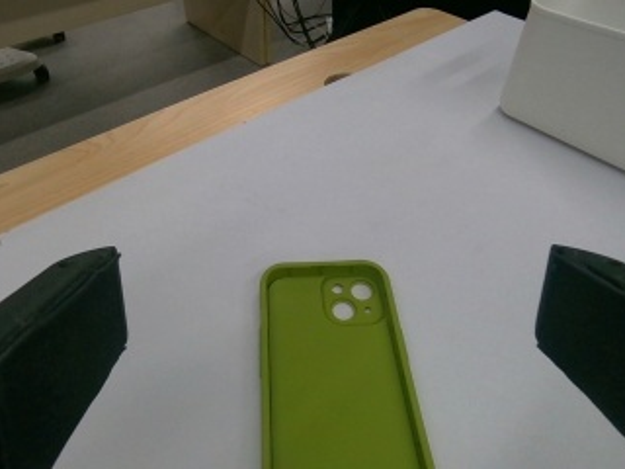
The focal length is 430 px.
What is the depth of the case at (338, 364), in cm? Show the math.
Actual size ~ 7.6 cm
Edges: (260, 367), (408, 363)
Size in pixels = sqrt((408 - 260)**2 + (367 - 363)**2) = 148 px
Distance = focal length * actual size / size in pixels = 430 * 7.6 / 148 = 22.1 cm
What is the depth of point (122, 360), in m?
0.229
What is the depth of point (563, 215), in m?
0.300
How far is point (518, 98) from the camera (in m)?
0.361
